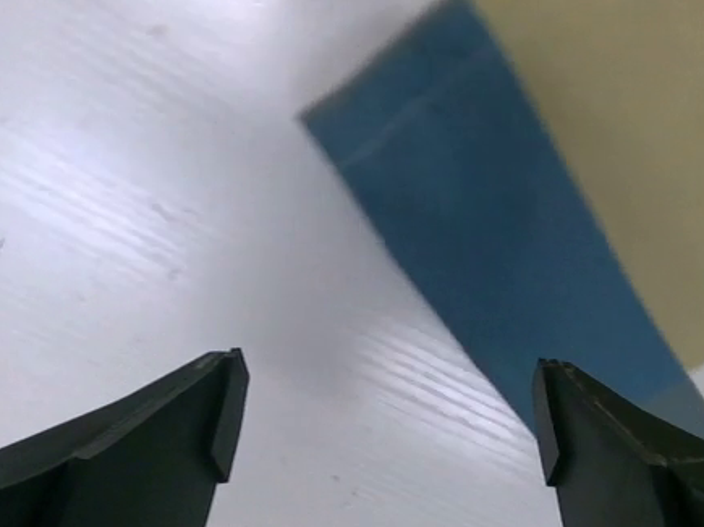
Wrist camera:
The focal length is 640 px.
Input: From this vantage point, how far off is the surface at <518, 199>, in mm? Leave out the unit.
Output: 219
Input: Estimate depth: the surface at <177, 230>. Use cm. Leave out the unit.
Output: 22.3
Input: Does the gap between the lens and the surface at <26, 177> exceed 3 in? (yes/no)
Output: Yes.
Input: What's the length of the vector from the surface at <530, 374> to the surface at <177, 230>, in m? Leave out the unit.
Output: 0.144
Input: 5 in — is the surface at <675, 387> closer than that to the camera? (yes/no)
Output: No.
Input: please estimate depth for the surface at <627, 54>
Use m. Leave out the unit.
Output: 0.200
